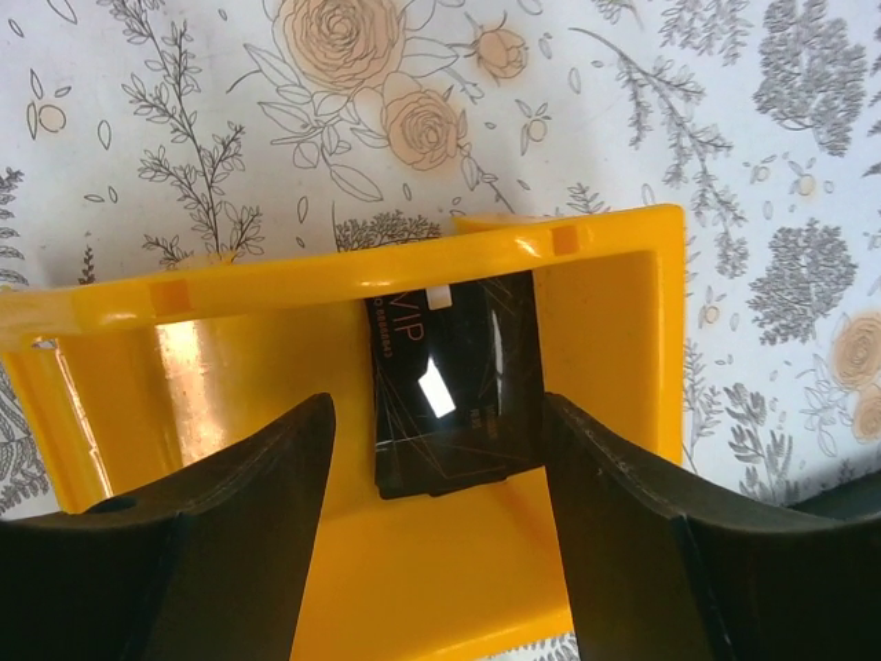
Based on the image, should the gripper go right or left to line up with the yellow bin near [142, 375]? Answer: left
Looking at this image, is the black credit card placed to the right or the left of the yellow bin near [142, 375]? Answer: right
